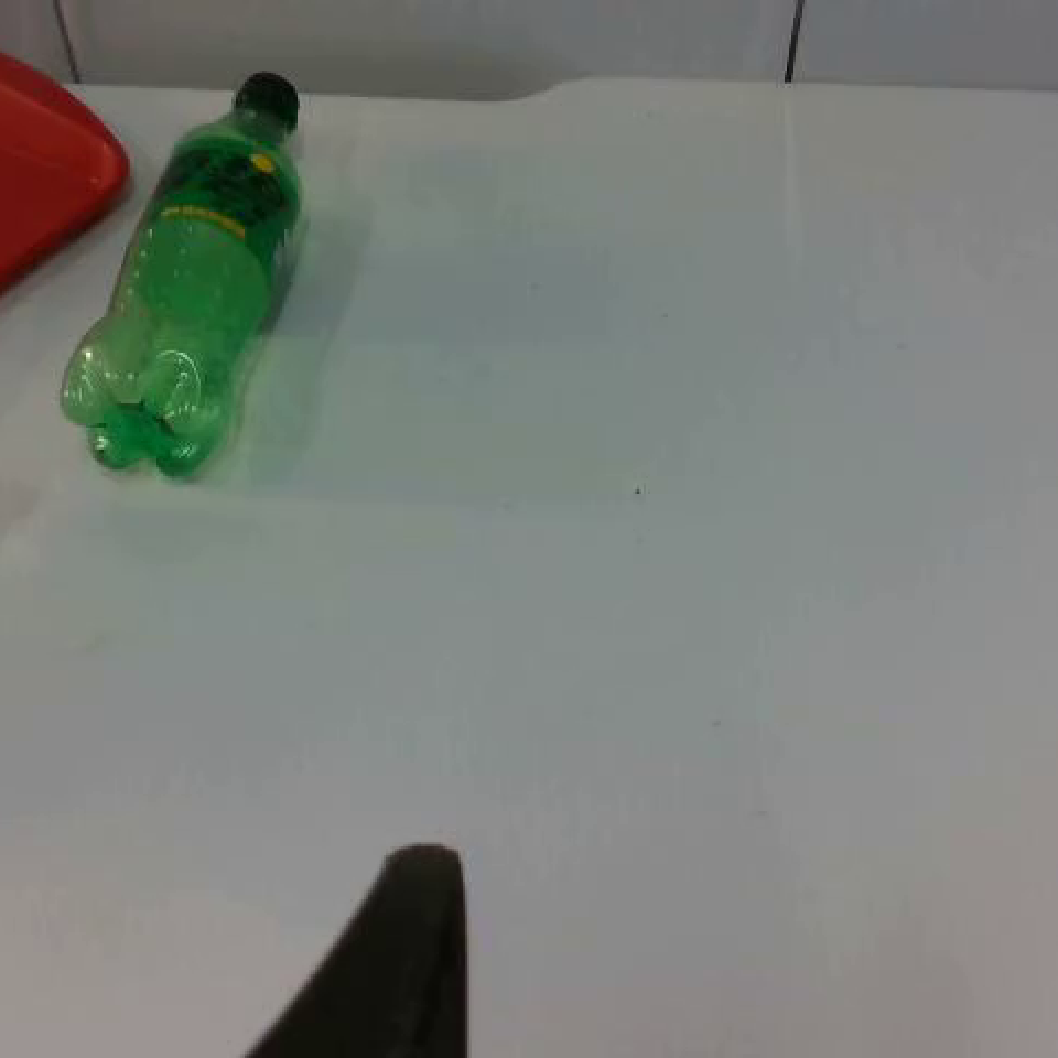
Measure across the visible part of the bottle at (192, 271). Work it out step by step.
Actual size ≈ 6.2 cm
Endpoints: (131, 241), (273, 311)
Size in the image = √((273 - 131)² + (311 - 241)²) = 158 px
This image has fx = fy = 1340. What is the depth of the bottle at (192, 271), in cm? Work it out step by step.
Depth = focal length × actual size / size in the image = 1340 × 6.2 / 158 = 52.6 cm
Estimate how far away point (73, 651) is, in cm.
48.0
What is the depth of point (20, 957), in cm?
40.6
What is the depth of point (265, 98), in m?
0.636
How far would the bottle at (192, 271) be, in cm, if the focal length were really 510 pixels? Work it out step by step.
Depth = focal length × actual size / size in the image = 510 × 6.2 / 158 = 20.0 cm
